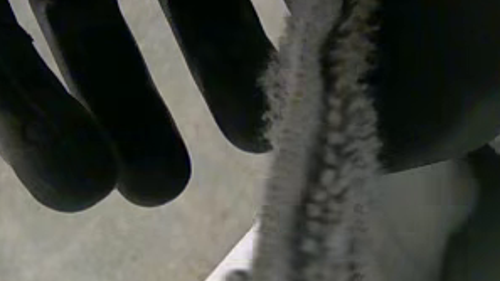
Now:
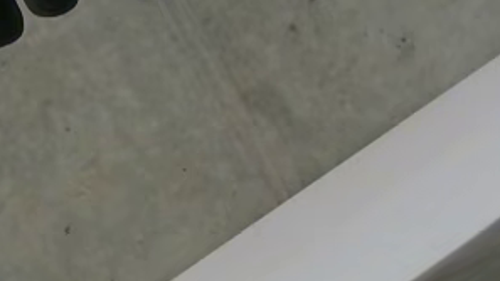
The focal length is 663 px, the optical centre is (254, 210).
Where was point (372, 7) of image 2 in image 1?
out of view
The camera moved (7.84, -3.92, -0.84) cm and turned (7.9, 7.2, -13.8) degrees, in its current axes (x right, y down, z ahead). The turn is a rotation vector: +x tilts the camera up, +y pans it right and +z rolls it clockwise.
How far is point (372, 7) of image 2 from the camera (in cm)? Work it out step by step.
In image 1: out of view, so can't triangulate
Depth: about 73.1 cm
